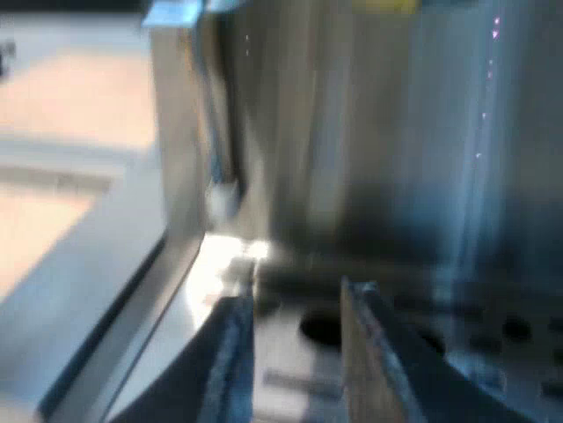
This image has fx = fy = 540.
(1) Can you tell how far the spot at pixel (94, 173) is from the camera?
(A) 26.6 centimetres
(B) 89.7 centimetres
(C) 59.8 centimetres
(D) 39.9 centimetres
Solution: (D)
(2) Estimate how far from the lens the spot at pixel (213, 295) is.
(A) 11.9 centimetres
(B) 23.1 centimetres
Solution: (B)
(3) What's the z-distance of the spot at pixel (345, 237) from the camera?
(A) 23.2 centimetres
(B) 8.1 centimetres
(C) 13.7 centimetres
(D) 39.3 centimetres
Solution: (A)
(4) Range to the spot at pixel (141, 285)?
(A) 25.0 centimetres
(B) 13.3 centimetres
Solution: (A)
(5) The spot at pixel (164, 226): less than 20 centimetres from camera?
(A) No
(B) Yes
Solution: (A)
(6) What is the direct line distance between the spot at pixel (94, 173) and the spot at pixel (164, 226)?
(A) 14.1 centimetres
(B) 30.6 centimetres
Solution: (A)
